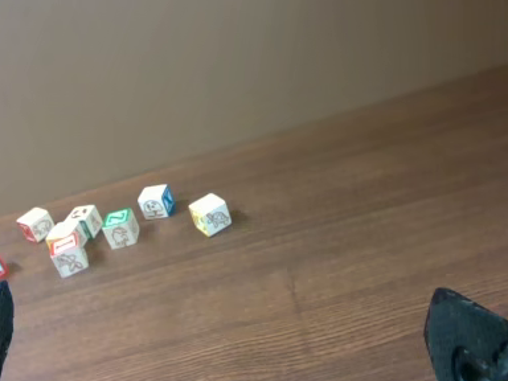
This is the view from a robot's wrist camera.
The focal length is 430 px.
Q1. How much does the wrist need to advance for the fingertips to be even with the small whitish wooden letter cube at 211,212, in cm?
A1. About 31.0 centimeters.

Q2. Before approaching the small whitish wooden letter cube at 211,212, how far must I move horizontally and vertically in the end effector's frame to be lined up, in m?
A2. Move 0.011 meters left and 0.174 meters down.

